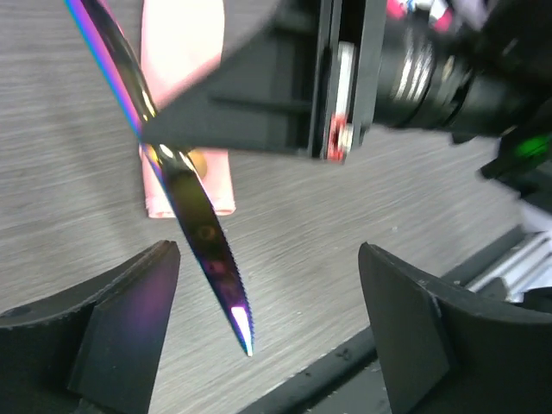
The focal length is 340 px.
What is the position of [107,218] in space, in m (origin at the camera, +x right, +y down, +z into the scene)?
(-0.153, 0.009, 0.305)

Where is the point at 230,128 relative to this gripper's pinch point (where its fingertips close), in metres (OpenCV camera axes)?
(-0.018, -0.055, 0.009)

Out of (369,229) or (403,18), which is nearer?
(403,18)

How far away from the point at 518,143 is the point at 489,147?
53.7 cm

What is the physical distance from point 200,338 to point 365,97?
27.2 centimetres

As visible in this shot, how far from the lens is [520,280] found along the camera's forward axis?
61.2 cm

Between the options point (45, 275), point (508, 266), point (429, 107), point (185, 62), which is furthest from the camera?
point (508, 266)

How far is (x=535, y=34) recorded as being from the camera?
141 millimetres

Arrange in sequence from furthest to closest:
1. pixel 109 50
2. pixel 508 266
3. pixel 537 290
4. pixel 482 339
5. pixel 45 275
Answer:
pixel 508 266 → pixel 537 290 → pixel 45 275 → pixel 109 50 → pixel 482 339

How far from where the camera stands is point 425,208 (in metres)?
0.520

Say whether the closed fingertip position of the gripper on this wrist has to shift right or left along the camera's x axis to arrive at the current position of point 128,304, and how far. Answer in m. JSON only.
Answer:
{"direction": "left", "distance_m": 0.039}

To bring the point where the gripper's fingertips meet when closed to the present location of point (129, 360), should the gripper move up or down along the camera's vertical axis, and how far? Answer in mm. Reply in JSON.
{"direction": "down", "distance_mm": 26}

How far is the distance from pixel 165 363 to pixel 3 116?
0.254m

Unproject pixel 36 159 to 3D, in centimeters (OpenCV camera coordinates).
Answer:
(-20.5, -4.2, 28.6)

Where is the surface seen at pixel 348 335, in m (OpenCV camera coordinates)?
(0.087, 0.153, 0.409)

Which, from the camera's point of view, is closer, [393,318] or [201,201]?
[393,318]

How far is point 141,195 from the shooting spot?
0.323 meters

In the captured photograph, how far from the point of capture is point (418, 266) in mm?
489

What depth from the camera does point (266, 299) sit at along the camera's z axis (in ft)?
1.200

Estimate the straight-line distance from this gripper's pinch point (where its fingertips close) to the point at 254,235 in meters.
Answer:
0.225

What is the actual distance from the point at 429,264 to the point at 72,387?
513 millimetres

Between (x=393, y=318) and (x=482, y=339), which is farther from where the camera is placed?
(x=393, y=318)

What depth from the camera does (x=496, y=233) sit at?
1.978ft

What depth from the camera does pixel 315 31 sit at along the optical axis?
15.0 cm

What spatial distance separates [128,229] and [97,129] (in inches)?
3.87

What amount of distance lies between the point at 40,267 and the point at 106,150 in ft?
0.380

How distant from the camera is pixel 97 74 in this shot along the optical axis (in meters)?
0.323
